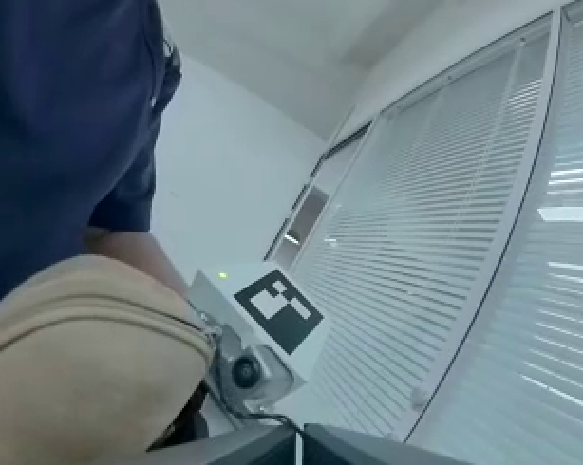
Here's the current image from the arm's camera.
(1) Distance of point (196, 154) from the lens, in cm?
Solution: ~234.6 centimeters
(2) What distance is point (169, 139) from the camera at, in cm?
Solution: ~229.3 centimeters
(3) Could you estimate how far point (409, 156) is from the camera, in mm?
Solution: ~956 millimeters
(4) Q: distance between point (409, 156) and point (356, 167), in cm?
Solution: ~44.3 centimeters
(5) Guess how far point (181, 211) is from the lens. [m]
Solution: ~2.304 meters
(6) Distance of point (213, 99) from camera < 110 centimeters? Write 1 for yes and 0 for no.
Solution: 0
